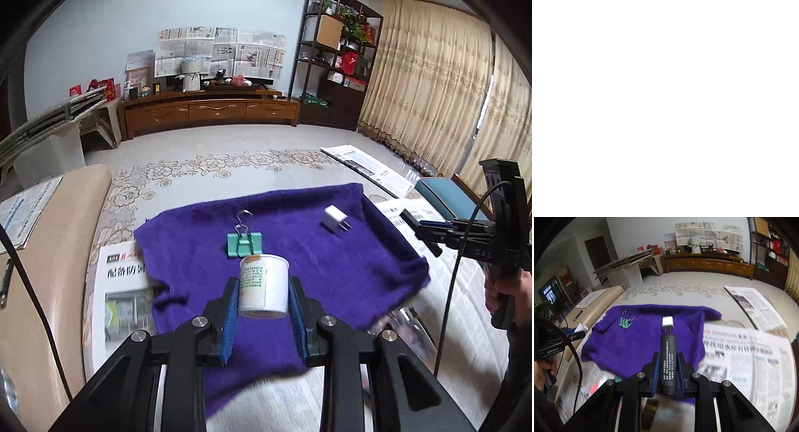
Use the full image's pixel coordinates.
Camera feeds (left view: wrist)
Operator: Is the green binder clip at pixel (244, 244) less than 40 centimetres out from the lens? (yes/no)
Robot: yes
